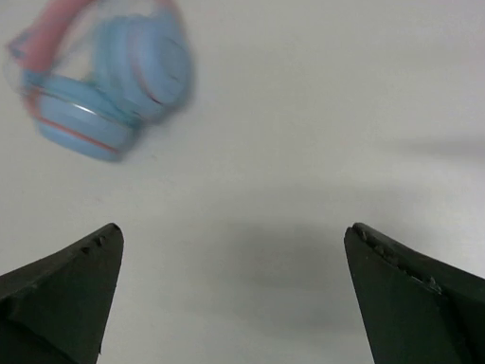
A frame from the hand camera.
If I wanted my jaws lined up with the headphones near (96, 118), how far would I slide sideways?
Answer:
4.2 inches to the left.
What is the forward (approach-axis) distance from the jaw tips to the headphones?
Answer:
Approx. 5.9 inches.
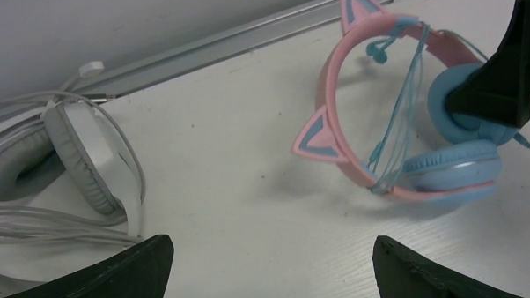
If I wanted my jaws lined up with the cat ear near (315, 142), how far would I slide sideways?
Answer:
1.3 inches to the right.
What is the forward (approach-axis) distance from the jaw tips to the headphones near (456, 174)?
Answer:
Approx. 5.0 inches.
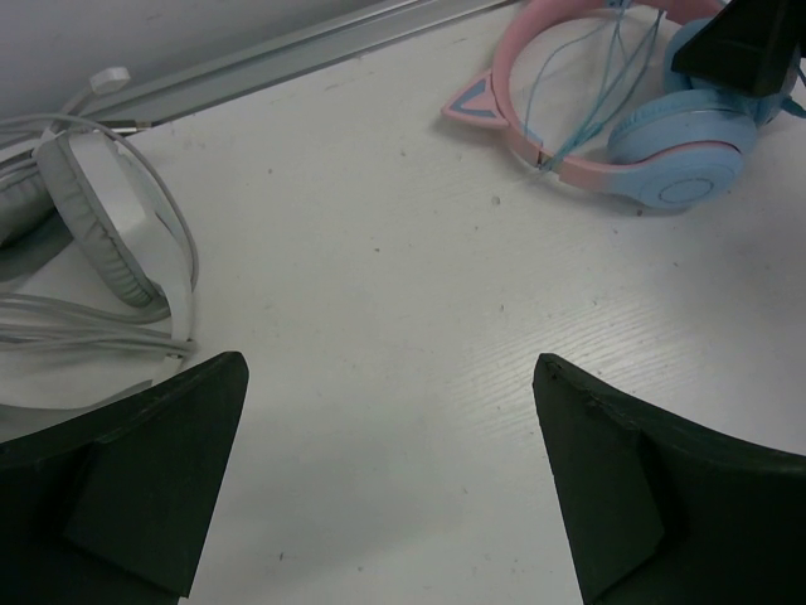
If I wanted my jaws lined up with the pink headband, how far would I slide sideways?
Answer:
2.5 inches to the right.
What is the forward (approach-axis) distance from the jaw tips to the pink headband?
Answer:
Approx. 10.4 inches.
